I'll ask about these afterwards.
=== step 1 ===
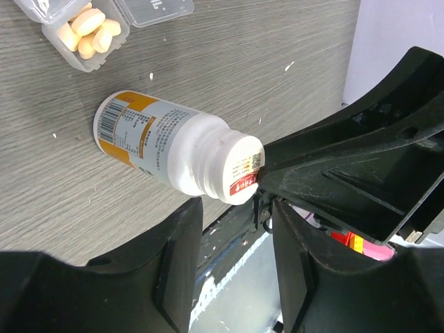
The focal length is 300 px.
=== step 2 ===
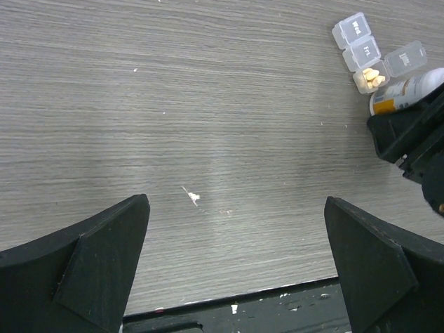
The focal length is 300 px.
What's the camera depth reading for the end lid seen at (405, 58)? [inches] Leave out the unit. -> 13.5
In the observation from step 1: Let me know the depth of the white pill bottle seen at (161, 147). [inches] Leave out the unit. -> 6.5
